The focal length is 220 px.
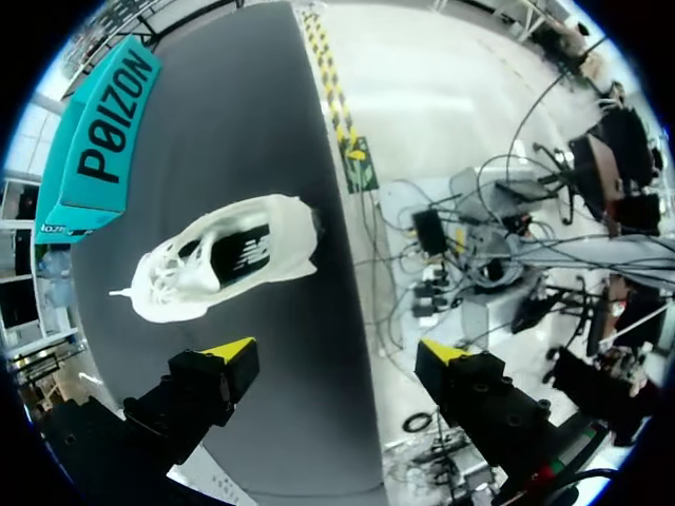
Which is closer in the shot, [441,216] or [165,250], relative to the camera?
[165,250]

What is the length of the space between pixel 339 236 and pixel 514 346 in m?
1.577

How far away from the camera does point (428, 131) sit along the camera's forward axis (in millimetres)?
1021

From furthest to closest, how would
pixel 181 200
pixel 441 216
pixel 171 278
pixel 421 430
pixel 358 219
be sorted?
pixel 421 430
pixel 358 219
pixel 441 216
pixel 181 200
pixel 171 278

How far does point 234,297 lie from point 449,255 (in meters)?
0.895

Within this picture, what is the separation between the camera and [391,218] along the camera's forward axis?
924mm

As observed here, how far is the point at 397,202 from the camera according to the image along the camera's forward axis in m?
0.922

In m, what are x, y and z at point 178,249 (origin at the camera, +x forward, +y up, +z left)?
(0.174, 0.009, 0.153)

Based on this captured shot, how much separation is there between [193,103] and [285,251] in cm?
34.2

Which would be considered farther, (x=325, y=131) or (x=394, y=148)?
(x=394, y=148)

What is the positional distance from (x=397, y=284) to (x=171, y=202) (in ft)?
2.808

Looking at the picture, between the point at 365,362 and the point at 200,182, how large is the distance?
33.5 cm

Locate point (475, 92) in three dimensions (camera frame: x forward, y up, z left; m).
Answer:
(1.031, 1.197, -0.981)

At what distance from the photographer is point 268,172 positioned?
260 mm

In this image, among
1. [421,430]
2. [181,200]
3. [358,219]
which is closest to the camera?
[181,200]

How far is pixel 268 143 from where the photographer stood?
0.259m

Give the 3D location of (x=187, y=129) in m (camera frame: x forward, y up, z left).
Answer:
(0.253, 0.210, 0.245)

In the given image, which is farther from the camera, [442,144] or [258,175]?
[442,144]

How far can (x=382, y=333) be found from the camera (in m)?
1.009

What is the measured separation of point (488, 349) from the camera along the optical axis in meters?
0.734

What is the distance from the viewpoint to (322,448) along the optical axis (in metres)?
0.277

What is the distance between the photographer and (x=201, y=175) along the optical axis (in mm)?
257

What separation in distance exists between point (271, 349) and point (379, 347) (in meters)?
0.883
